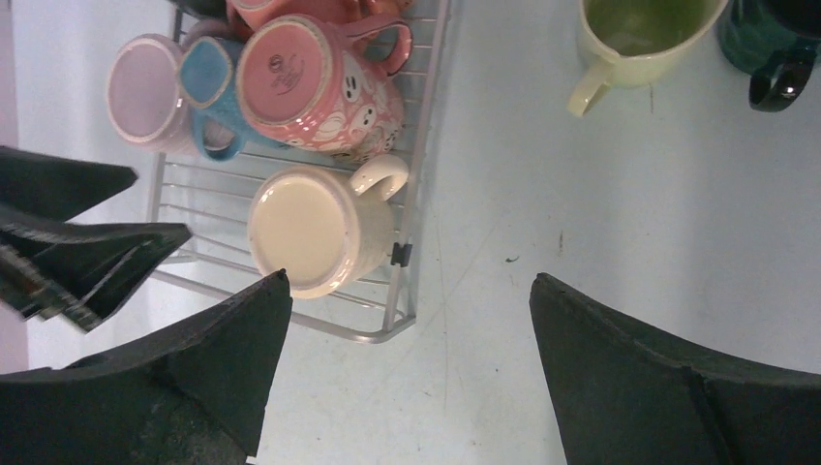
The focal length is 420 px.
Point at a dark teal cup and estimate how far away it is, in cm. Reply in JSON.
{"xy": [768, 28], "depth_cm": 26.0}
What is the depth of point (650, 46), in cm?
34.1
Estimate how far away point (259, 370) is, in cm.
11.9
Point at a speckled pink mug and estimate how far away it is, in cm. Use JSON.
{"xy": [320, 99], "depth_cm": 26.7}
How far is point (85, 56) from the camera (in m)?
0.577
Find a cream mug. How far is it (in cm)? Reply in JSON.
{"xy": [320, 222], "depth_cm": 31.1}
